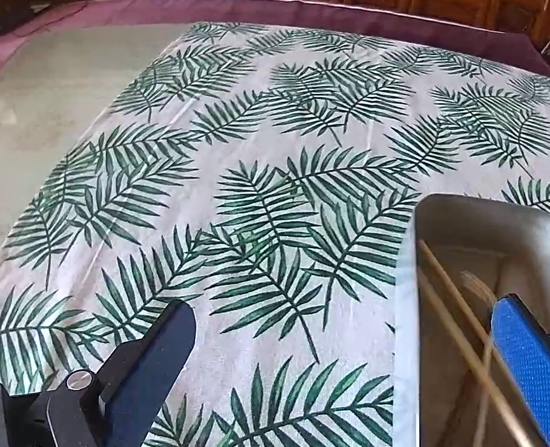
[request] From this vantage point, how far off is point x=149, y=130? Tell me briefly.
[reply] 14.5 inches.
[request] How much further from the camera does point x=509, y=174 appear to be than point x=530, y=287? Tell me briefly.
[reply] Point x=509, y=174 is farther by 3.5 inches.
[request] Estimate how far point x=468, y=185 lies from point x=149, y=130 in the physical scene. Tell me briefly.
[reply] ~12.8 inches
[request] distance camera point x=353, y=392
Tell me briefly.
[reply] Depth: 7.9 inches.
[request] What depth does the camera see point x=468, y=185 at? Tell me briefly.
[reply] Maybe 12.3 inches.
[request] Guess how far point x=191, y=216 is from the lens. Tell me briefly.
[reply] Estimated at 11.5 inches.
